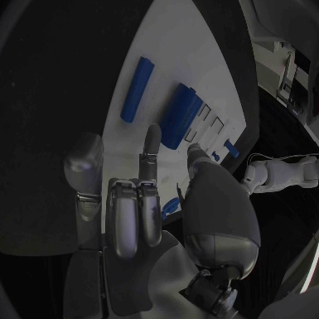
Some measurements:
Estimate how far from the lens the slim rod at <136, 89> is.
3.6 inches
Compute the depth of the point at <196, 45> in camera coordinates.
4.1 inches
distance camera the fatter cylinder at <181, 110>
4.6 inches
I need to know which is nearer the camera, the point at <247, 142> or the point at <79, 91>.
The point at <79, 91>
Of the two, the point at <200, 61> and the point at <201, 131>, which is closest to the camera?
The point at <200, 61>
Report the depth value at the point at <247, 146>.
19.4 inches
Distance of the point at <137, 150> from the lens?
6.1 inches
